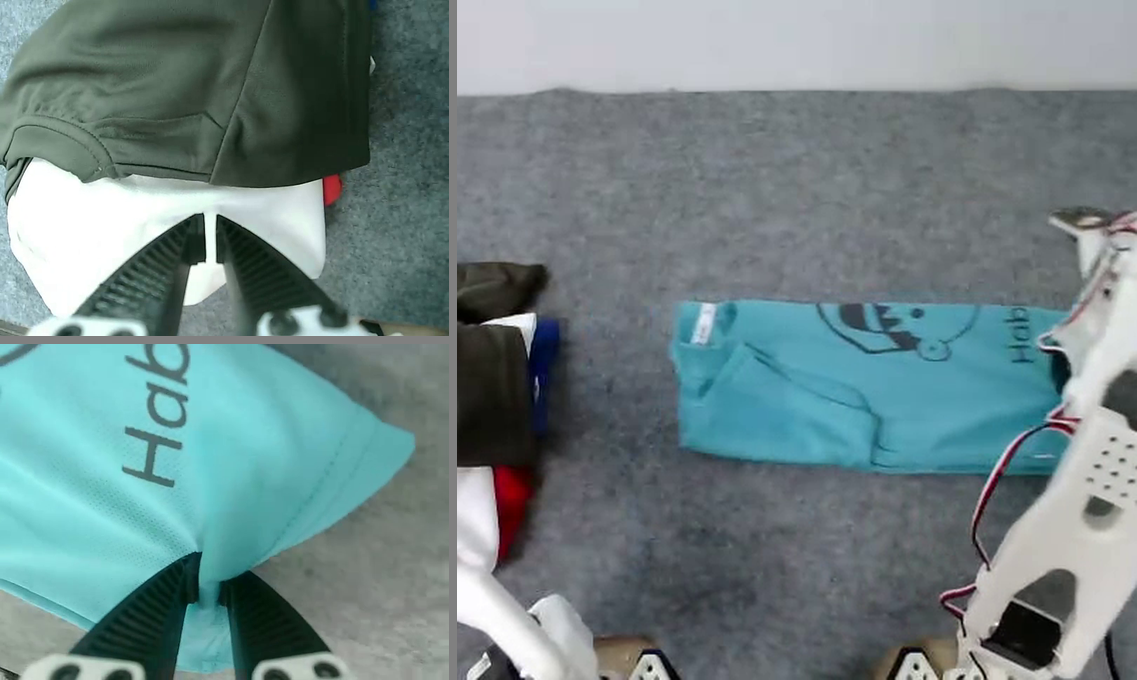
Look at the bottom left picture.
> From the camera, how far is the printed lettering @ (160, 418)?
Roughly 11 centimetres.
